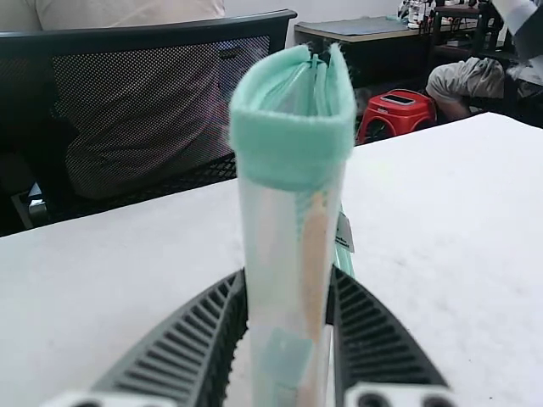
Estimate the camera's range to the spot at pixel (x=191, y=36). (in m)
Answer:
0.649 m.
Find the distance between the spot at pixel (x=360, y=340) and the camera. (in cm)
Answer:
10.2 cm.
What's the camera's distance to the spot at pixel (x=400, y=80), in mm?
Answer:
2776 mm.
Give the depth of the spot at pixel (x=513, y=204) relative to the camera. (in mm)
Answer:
448 mm.
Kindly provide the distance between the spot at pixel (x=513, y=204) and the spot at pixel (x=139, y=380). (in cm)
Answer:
47.6 cm.
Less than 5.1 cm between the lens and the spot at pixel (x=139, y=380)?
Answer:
No.
